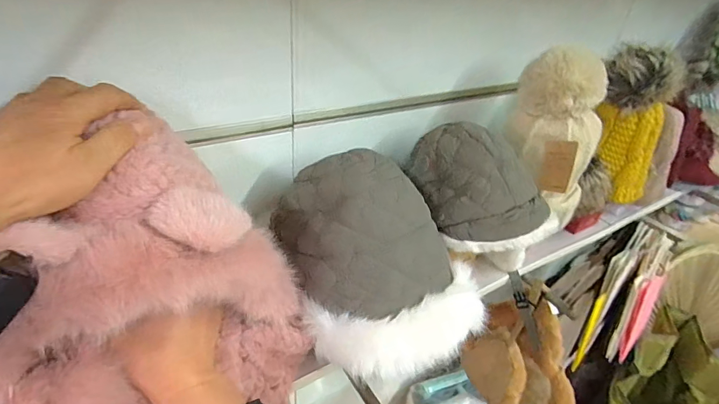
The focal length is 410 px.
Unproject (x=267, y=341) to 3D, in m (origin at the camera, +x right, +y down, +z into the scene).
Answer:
(-0.102, 0.155, 0.452)

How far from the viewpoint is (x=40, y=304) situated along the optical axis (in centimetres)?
27.8

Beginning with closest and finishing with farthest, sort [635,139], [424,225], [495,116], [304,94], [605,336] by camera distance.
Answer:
[424,225], [304,94], [635,139], [495,116], [605,336]

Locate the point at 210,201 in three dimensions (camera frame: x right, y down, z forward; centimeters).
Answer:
(-12.5, -0.1, 34.1)

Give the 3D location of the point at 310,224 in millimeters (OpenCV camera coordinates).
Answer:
(-55, 25, 464)

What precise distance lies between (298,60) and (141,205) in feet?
0.904

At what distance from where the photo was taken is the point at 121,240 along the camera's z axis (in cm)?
29.3

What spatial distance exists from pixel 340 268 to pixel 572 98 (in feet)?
1.333

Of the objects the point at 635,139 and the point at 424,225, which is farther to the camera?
the point at 635,139

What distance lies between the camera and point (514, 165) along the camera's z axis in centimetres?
55.2

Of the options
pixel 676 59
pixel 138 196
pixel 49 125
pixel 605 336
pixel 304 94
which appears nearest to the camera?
pixel 49 125

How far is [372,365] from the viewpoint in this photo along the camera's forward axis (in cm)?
42.5

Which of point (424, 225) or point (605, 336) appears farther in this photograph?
point (605, 336)

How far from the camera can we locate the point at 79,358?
1.104 ft

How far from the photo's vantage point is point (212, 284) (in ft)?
1.061

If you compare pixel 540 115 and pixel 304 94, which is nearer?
pixel 304 94

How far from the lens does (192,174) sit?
14.30 inches

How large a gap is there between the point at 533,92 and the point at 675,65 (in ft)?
0.720

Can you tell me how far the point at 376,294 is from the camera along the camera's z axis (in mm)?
431

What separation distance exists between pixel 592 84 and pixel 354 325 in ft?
1.522

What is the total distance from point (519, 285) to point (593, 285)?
33.0 cm

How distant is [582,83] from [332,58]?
348 millimetres

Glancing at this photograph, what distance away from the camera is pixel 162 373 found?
34.7 centimetres
